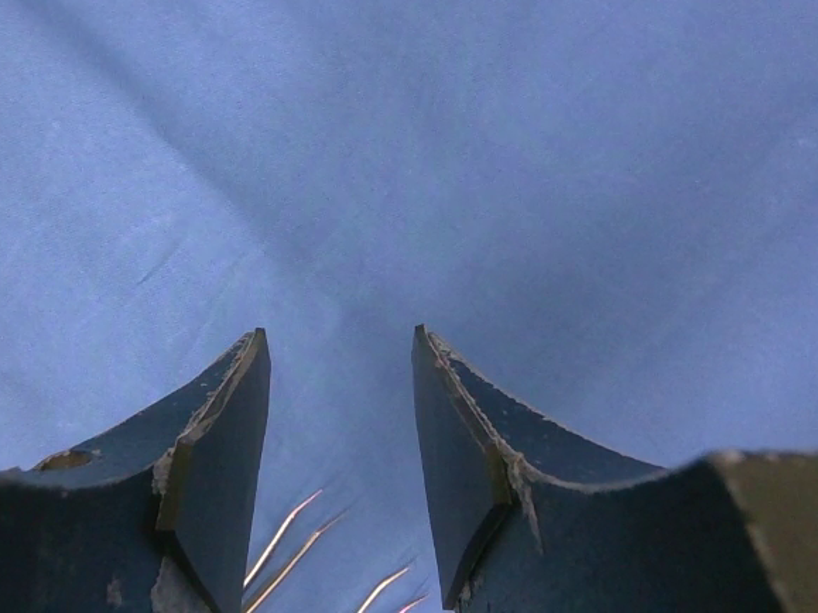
| the blue cloth @ <575, 147> offset from fingertips along pointing direction | 8.0 cm |
| the blue cloth @ <575, 147> offset left or right of the fingertips | 7.8 cm to the right |
